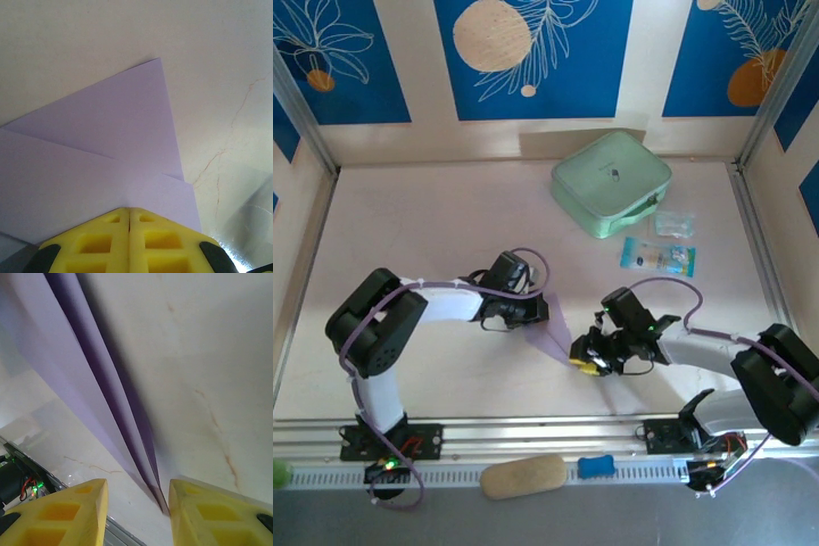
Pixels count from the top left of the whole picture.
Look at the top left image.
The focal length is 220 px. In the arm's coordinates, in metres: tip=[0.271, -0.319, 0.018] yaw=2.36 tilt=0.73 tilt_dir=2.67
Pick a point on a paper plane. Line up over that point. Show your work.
Paper plane: at (97, 143)
Spot straight below the gripper: (126, 217)
Error right in the picture ≈ -0.013 m
Error up in the picture ≈ 0.035 m
Picture right, in the arm's axes = (cos(yaw), sin(yaw)) = (cos(2.36), sin(2.36)) = (-0.710, 0.704)
Picture up, in the arm's axes = (-sin(yaw), cos(yaw)) = (-0.704, -0.710)
Move = error right * picture right + error up * picture up = -0.013 * (-0.710, 0.704) + 0.035 * (-0.704, -0.710) = (-0.015, -0.034) m
Goal = tip + move = (0.271, -0.319) + (-0.015, -0.034) = (0.256, -0.353) m
Length of the move = sqrt((-0.015)^2 + (-0.034)^2) = 0.037 m
Lined up to begin with (within 0.02 m)? 0.037 >= 0.02, so no
